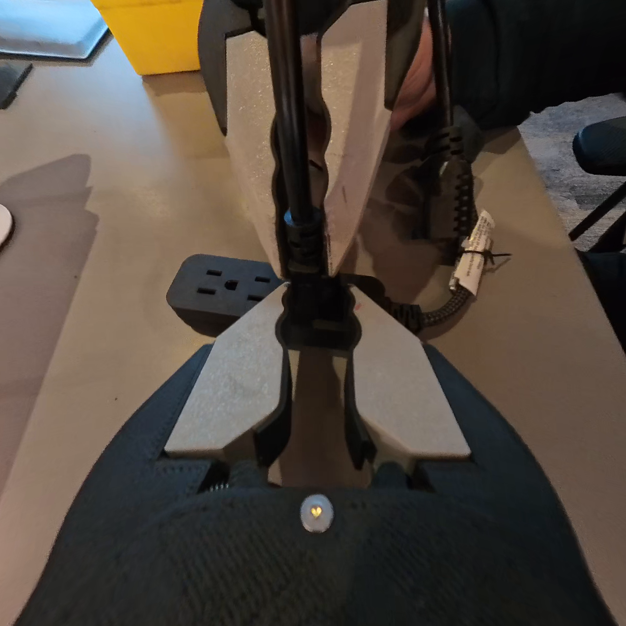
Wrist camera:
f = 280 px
Prompt: Give the depth of the yellow box at <155, 23> relative to the camera.
Response: 25.3 cm.

Prompt: What's the z-distance of the white tag at <475, 249> from the camera?
Response: 17.7 cm.

Prompt: the depth at the black power strip at <224, 289>?
Response: 15.5 cm.

Prompt: Give me the depth of the black plug at <319, 314>.
Response: 13.8 cm.

Prompt: Range to the spot at <561, 474>?
Response: 13.5 cm.

Prompt: What's the z-distance of the spot at <350, 222> from the camera?
Response: 11.2 cm.

Prompt: What's the distance from my viewpoint to the spot at <57, 136>?
Response: 26.0 cm.

